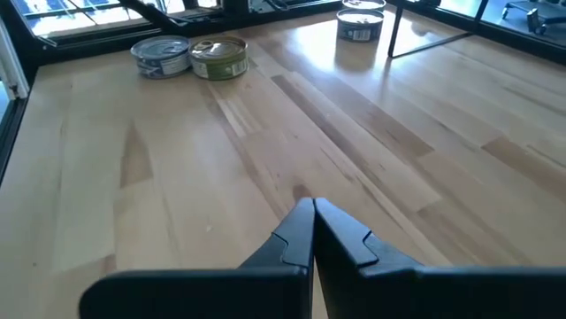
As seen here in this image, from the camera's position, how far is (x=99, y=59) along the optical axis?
48.3 centimetres

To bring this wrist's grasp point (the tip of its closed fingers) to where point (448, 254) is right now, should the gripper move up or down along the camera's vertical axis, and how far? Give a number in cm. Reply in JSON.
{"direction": "down", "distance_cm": 5.2}

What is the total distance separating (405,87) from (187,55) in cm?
31.9

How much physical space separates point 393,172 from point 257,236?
143 millimetres

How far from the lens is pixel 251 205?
0.250 meters

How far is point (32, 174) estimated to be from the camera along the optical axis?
282 millimetres

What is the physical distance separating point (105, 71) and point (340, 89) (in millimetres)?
366

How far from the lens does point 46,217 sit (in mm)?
243

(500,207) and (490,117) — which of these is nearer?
(500,207)

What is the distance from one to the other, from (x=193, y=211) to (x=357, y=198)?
0.470 ft

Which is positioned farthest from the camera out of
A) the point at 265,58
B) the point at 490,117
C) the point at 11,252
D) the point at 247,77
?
the point at 265,58

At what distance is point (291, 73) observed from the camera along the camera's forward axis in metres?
0.431

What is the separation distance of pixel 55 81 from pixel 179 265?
1.310 ft

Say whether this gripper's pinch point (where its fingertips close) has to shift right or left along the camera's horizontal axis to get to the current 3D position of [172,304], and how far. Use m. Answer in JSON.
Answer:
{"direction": "left", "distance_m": 0.025}

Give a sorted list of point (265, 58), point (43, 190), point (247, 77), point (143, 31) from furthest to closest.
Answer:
point (143, 31), point (265, 58), point (247, 77), point (43, 190)

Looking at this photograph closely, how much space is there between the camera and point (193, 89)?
1.305 ft

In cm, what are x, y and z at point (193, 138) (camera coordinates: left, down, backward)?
(10.6, -2.4, -31.9)

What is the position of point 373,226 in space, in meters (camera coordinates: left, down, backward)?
(-0.069, 0.053, -0.232)

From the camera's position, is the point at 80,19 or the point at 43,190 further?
the point at 80,19

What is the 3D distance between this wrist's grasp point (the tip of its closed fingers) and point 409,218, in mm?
159

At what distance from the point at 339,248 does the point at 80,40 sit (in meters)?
0.607

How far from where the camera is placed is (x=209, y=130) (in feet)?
1.077

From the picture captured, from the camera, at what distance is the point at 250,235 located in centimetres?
22.7

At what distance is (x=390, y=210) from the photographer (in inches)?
9.56

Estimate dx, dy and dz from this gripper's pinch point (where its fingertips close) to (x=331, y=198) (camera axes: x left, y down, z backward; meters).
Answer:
(-0.027, 0.015, -0.145)

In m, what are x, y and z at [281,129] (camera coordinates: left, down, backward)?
(0.008, -0.035, -0.328)

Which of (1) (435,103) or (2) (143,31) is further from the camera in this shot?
(2) (143,31)
